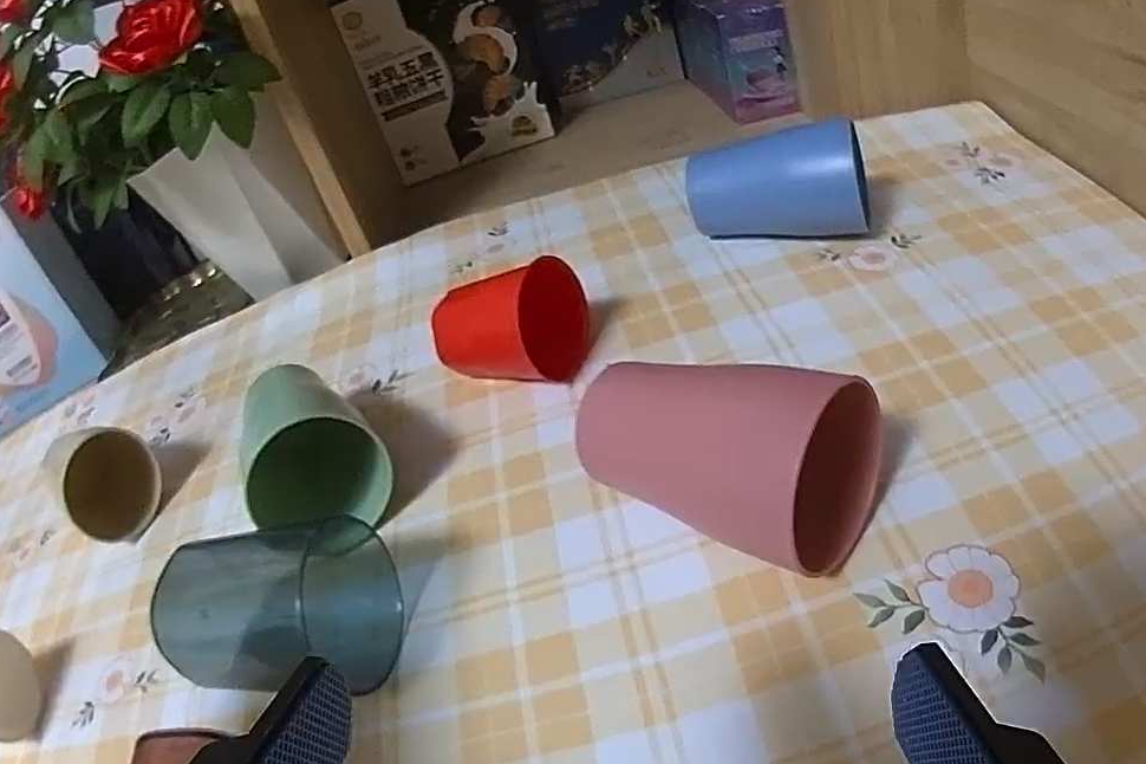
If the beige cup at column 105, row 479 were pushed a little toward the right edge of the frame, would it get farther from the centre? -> No
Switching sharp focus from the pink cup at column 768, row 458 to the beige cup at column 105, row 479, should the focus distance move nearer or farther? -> Farther
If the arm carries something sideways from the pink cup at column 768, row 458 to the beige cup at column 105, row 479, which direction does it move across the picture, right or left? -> Left
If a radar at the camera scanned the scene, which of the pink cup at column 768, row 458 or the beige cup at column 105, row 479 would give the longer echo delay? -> The beige cup
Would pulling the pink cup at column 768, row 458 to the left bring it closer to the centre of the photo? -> Yes
